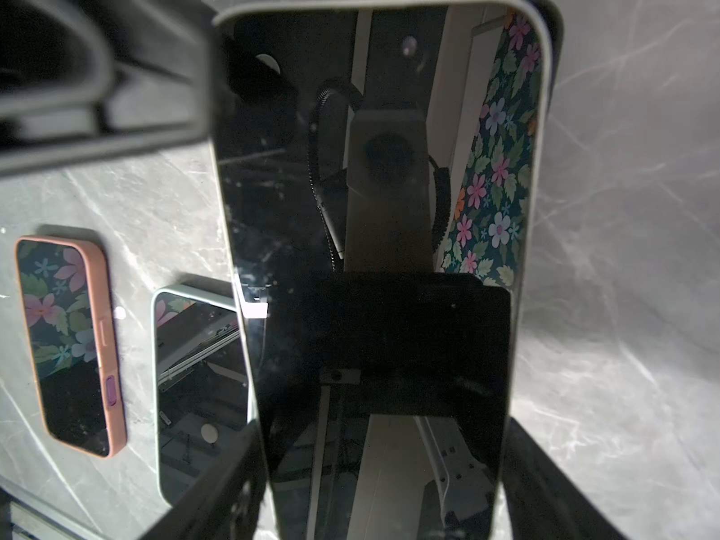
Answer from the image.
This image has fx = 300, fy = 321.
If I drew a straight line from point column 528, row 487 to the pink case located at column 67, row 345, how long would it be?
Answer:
29.1cm
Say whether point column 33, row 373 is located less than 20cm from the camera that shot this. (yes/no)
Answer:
No
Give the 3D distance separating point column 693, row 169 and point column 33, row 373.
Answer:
40.9cm
